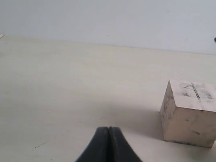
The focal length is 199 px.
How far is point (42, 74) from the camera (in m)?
0.493
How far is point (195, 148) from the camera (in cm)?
32.8
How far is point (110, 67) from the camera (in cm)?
54.6
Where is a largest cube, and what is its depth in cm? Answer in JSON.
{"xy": [192, 114], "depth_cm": 29.9}
